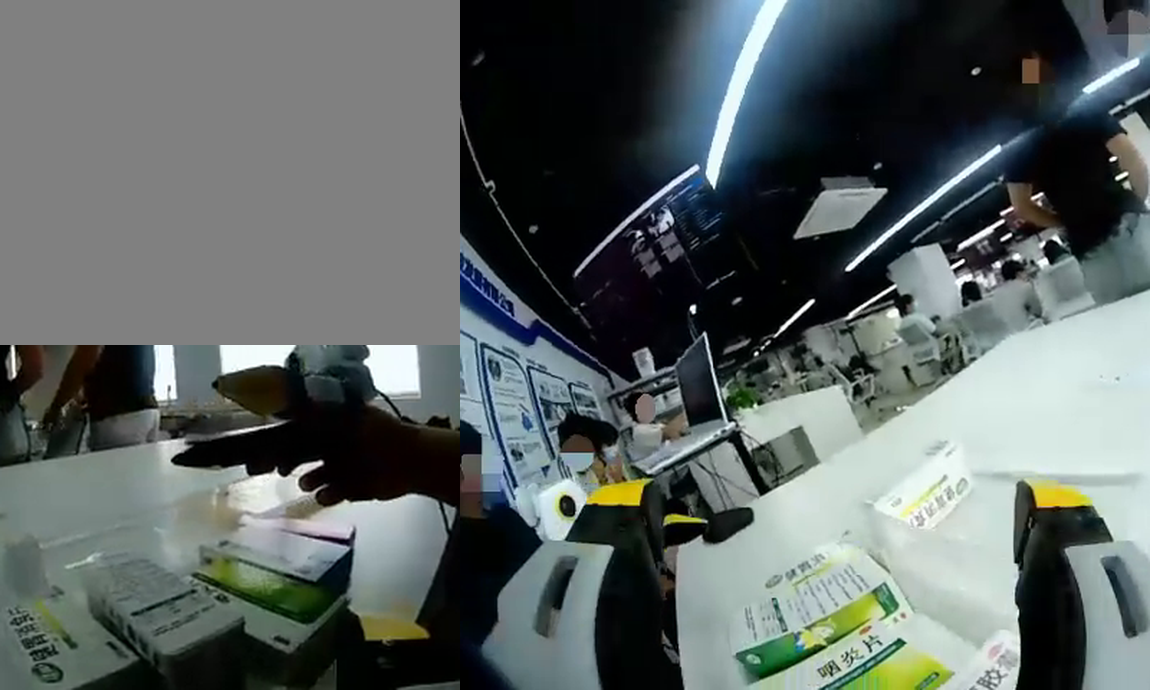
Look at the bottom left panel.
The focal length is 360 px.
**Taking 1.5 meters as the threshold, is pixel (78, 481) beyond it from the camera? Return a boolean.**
false

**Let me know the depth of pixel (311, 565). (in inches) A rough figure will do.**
12 inches

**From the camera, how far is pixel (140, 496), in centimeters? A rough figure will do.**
64 centimeters

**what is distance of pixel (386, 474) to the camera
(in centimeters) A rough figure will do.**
27 centimeters

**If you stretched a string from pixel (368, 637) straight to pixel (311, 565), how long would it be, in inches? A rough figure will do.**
8 inches

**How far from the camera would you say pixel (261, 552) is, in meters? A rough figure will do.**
0.33 meters

